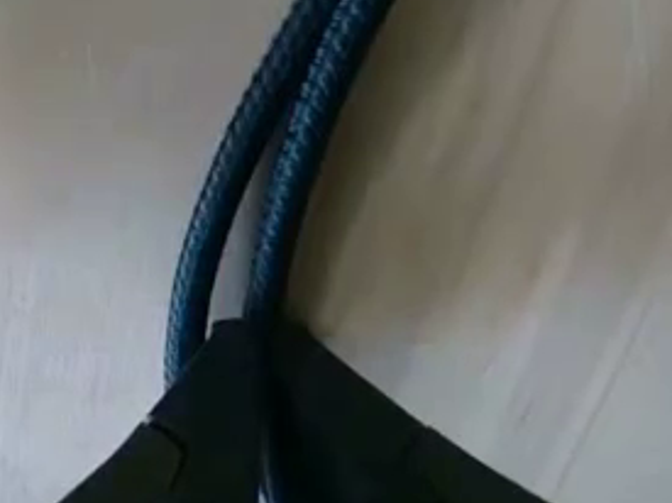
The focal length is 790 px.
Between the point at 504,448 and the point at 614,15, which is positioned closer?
the point at 614,15

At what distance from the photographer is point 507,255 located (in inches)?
4.32

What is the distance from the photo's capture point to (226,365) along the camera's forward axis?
9.0 cm

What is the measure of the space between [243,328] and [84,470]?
0.045m

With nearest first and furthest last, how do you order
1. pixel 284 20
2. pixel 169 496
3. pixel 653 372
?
pixel 169 496 → pixel 284 20 → pixel 653 372

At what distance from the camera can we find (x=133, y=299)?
0.112 m

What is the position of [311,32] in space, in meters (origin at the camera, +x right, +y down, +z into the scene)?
(-0.003, -0.026, 0.093)

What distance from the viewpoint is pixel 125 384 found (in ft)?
0.388

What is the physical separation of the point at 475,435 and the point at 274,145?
0.054 meters

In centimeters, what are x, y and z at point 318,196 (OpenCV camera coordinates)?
(-0.3, -0.7, 10.5)

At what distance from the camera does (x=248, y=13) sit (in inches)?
3.73

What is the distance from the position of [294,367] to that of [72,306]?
0.040 m

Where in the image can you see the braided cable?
(274, 255)

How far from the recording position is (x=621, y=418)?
0.121m

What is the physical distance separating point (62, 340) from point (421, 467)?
0.218 ft

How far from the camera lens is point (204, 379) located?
0.085m

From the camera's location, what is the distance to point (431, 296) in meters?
0.112
